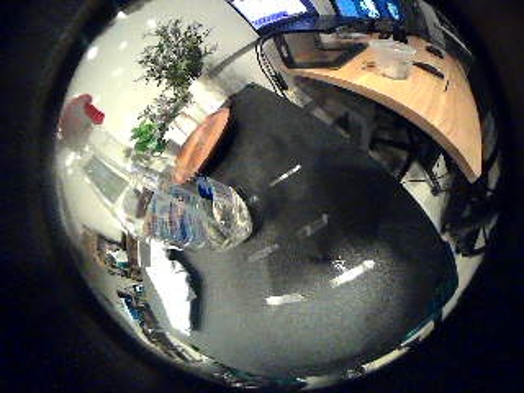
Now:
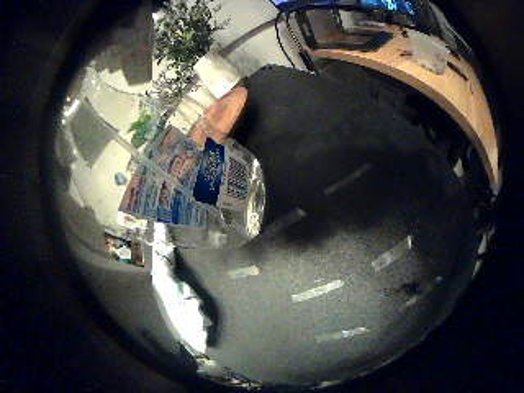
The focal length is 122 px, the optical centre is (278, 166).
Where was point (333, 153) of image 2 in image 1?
[278, 159]
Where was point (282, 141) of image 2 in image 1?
[250, 152]
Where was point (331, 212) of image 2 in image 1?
[272, 197]
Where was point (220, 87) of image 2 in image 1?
[210, 106]
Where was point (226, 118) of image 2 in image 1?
[213, 134]
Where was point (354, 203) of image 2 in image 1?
[286, 191]
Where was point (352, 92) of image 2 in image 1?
[303, 112]
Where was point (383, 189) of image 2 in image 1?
[306, 181]
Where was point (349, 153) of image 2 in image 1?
[288, 158]
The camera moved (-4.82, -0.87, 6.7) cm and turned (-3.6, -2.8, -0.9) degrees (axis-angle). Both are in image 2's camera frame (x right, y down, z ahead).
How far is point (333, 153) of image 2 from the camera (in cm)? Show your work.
Same point in image 1: (278, 159)
Lens distortion: small
With the camera's turn undone = (278, 159) rotated by (3.6, 2.8, 0.9) degrees = (284, 151)
Shift in x = 284 - 333 = -49 px
Pixels from centre = 284 - 278 = 6 px
Depth = (focal length * move right - pixels from centre * move ahead) / shift = (122 * (-4.82) - 6 * 6.7) / (-49) = (-588.04 - 40.2) / (-49) = -628.24 / (-49) = 12.8 cm
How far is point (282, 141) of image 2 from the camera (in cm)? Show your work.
Same point in image 1: (250, 152)
Lens distortion: small
With the camera's turn undone = (250, 152) rotated by (3.6, 2.8, 0.9) degrees = (256, 144)
Shift in x = 256 - 282 = -26 px
Pixels from centre = 256 - 278 = -22 px
Depth = (focal length * move right - pixels from centre * move ahead) / shift = (122 * (-4.82) - (-22) * 6.7) / (-26) = (-588.04 - (-147.4)) / (-26) = -440.64 / (-26) = 16.9 cm
